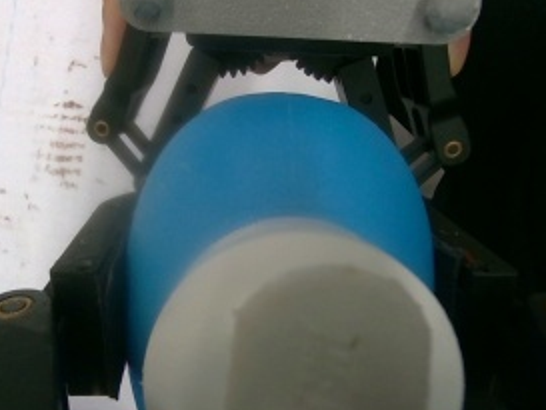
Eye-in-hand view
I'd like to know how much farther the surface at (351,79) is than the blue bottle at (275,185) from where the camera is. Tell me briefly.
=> The surface at (351,79) is 6.3 centimeters farther back.
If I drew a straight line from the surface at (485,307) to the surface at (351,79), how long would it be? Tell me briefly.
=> Looks like 7.7 centimeters.
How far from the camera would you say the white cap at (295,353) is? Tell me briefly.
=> Somewhere near 5.6 centimeters.
